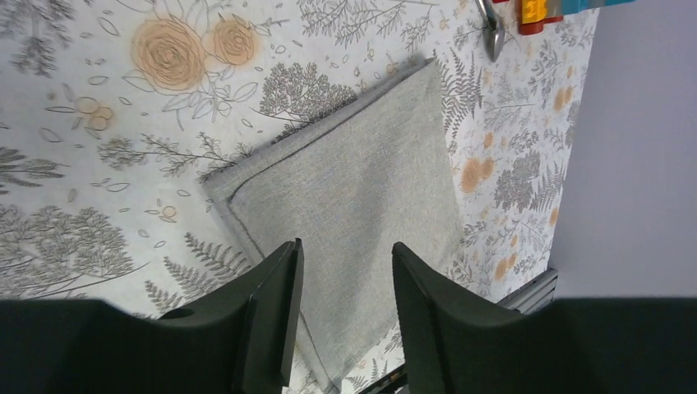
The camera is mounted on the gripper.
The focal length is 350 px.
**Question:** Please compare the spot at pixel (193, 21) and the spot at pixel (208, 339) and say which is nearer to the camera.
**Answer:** the spot at pixel (208, 339)

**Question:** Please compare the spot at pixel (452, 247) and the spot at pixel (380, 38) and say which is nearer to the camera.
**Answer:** the spot at pixel (380, 38)

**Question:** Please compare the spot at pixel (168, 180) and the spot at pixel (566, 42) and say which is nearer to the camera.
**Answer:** the spot at pixel (168, 180)

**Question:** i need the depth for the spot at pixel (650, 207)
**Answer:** 667 mm

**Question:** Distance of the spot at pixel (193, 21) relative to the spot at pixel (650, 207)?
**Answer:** 819 mm

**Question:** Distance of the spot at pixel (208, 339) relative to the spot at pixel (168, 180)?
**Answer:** 191 mm

